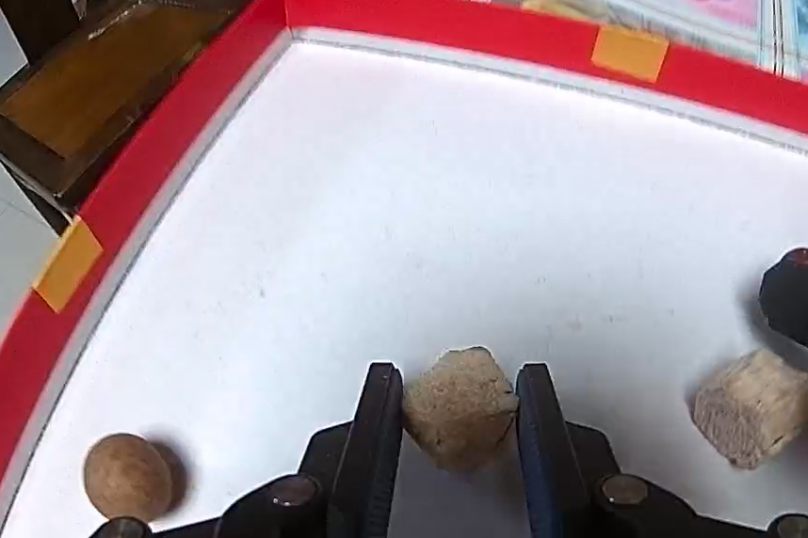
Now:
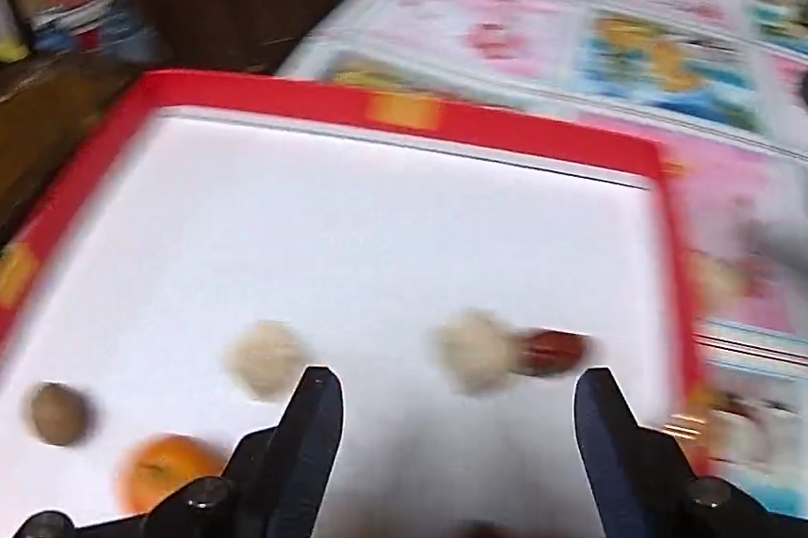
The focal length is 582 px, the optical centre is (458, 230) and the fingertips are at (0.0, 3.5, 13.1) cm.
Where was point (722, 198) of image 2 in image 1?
out of view
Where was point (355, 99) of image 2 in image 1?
[552, 29]
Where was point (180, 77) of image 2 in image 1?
out of view
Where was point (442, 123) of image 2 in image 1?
[661, 71]
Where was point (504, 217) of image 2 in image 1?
[752, 205]
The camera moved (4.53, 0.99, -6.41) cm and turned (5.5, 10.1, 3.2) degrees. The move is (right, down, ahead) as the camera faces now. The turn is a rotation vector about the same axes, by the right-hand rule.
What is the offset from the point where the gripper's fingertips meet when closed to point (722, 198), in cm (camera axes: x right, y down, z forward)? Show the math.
Same point in image 1: out of view, so can't triangulate
Depth by eye ≈ 27.9 cm
Right of the camera ≈ 13.7 cm
Down from the camera ≈ -1.6 cm
From the fingertips = (right, down, depth) − fingertips = (13.7, -1.6, 27.9) − (0.0, 3.5, 13.1) = (13.7, -5.1, 14.8) cm
Between the fingers? no
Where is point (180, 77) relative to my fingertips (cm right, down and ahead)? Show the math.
Same point in image 1: out of view, so can't triangulate
Depth by eye ≈ 26.1 cm
Right of the camera ≈ -14.0 cm
Down from the camera ≈ -7.7 cm
From the fingertips = (right, down, depth) − fingertips = (-14.0, -7.7, 26.1) − (0.0, 3.5, 13.1) = (-14.0, -11.2, 13.0) cm
Between the fingers? no
